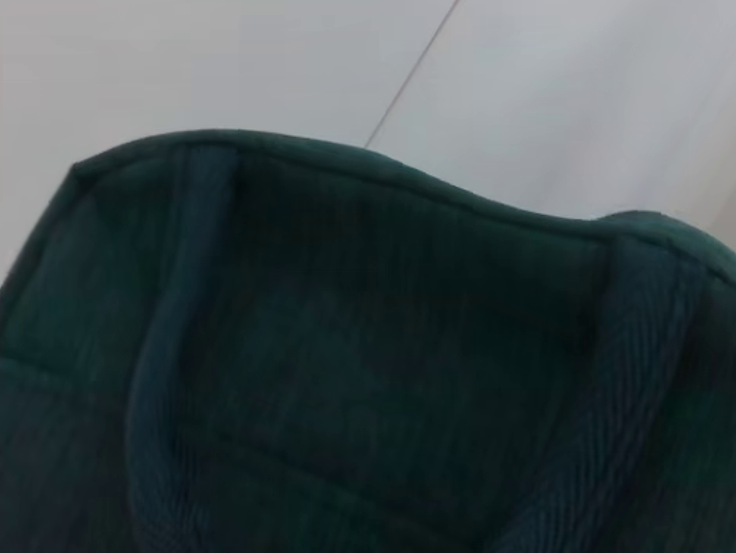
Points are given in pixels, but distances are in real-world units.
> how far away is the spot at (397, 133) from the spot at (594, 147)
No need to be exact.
15 inches
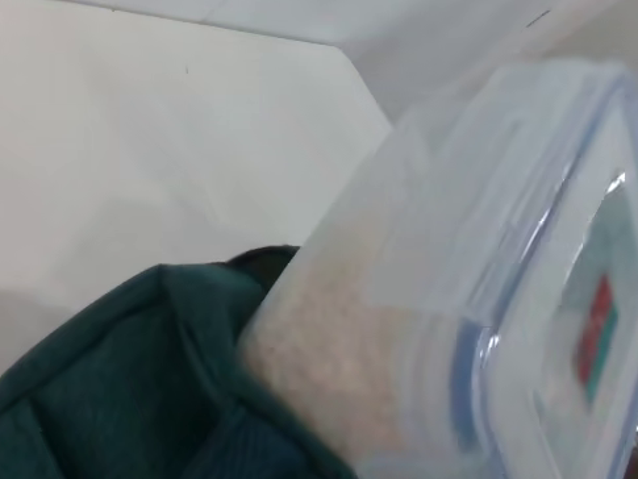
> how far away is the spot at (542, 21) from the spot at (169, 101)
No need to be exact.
33 inches
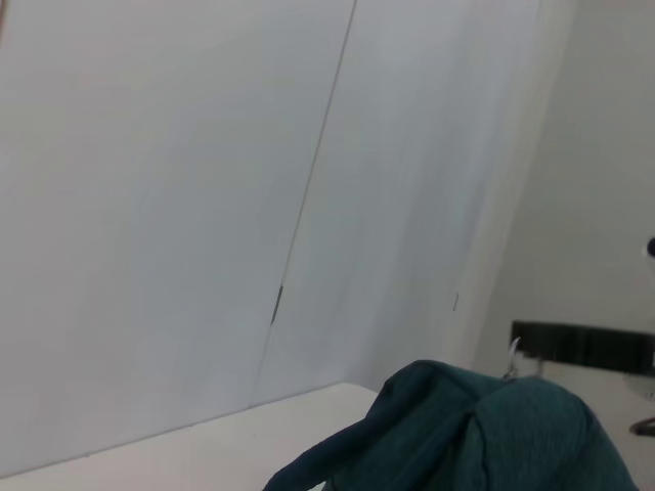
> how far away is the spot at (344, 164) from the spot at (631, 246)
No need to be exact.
40 inches
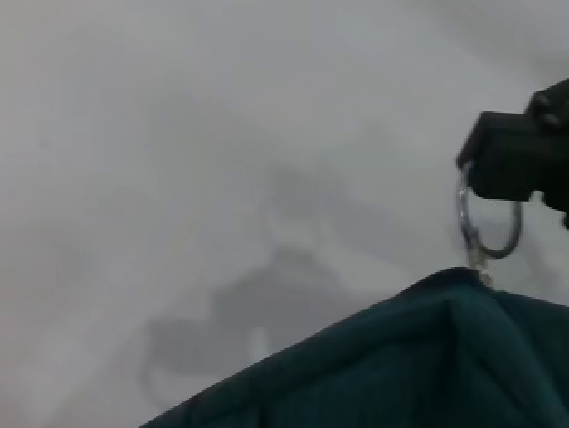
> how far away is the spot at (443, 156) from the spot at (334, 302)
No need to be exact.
5 inches
